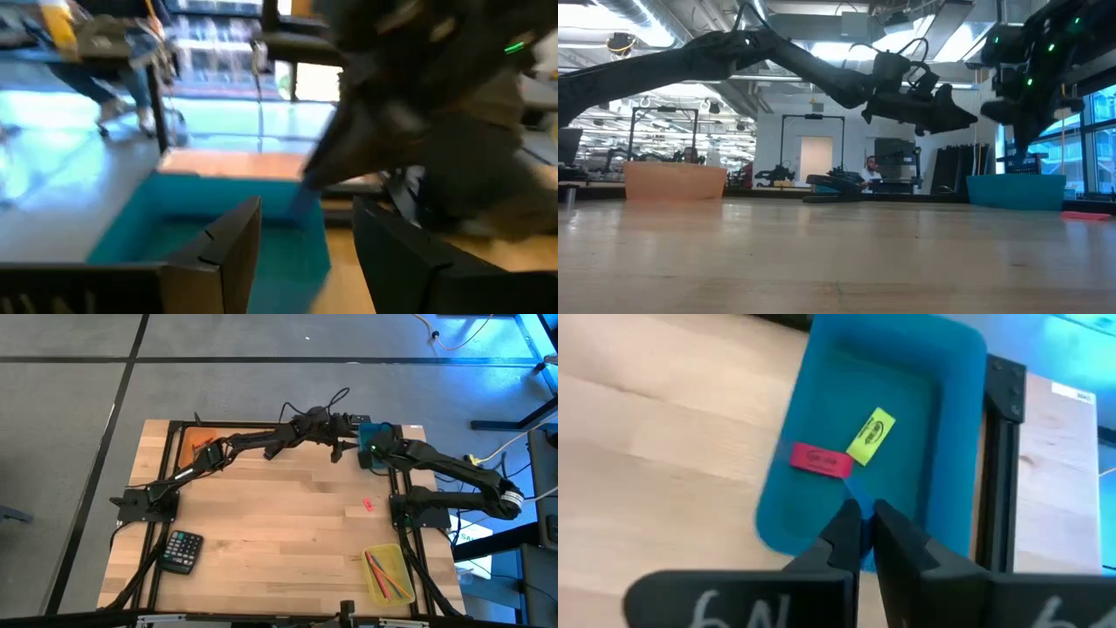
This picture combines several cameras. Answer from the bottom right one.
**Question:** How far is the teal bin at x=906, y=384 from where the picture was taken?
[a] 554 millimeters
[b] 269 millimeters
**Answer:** b

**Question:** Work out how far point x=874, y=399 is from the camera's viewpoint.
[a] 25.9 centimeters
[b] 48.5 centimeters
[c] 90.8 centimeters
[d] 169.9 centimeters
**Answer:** a

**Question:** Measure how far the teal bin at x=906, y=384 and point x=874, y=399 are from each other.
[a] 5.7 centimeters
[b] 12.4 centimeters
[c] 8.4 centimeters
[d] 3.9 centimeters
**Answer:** d

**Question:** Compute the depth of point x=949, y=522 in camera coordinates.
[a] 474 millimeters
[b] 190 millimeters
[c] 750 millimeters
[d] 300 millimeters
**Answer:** b

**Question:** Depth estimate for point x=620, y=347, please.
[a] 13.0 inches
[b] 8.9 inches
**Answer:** b

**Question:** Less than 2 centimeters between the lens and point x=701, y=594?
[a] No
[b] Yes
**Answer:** a

